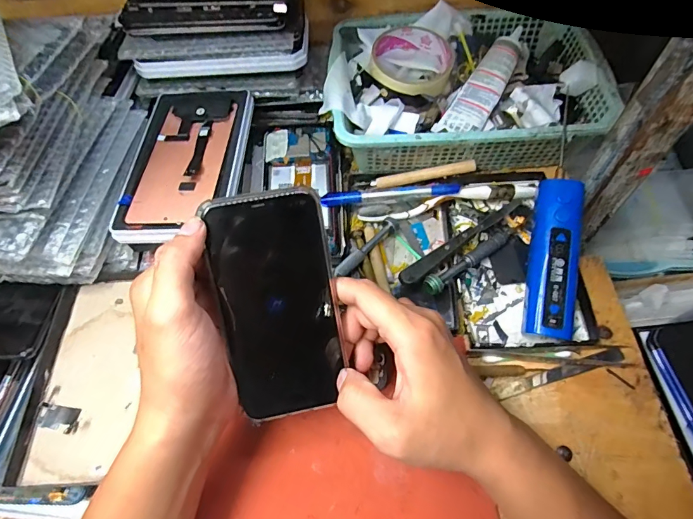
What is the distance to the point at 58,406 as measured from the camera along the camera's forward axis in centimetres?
32.7

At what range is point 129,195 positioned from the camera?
366 millimetres

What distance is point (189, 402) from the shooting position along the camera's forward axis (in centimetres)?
22.8

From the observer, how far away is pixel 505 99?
1.336 ft

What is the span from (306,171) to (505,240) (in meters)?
0.20

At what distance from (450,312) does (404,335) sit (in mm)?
132

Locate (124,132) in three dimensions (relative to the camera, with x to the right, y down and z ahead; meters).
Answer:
(-0.218, -0.125, 0.404)

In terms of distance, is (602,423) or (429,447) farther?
(602,423)

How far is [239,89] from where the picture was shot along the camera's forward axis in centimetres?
42.7

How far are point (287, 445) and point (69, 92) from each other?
0.35 m

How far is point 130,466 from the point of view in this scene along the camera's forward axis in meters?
0.23

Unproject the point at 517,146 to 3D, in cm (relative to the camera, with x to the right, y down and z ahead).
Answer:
(16.4, -10.9, 39.5)

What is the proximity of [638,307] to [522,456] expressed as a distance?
0.31m

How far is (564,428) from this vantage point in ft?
1.04

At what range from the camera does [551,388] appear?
1.087 feet

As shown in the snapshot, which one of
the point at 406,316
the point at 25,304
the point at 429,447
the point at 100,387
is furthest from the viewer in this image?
the point at 25,304

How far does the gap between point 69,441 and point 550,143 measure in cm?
48.6

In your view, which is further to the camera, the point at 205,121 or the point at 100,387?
the point at 205,121

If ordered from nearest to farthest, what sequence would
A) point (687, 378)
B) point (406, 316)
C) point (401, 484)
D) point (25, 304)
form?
point (406, 316) → point (401, 484) → point (687, 378) → point (25, 304)

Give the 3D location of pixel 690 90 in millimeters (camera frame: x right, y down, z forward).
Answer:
(204, -100, 244)

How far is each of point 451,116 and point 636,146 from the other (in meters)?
0.17

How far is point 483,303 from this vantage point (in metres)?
0.37

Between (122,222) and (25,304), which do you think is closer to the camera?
(122,222)
